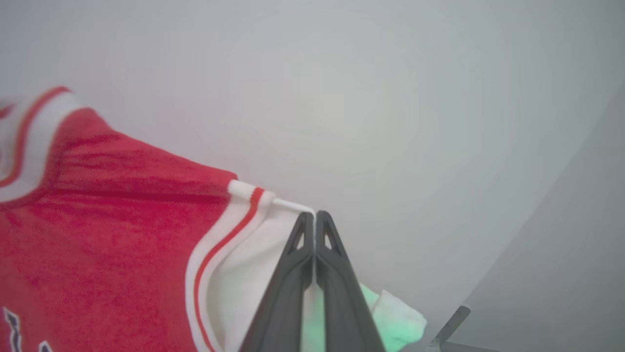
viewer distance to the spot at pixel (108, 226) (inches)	7
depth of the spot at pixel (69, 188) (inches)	7
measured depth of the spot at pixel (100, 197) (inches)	7
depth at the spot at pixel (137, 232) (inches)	7
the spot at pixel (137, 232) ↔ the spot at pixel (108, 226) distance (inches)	1
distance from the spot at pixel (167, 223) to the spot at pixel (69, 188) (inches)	3
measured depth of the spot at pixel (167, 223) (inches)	7
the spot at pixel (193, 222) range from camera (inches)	7
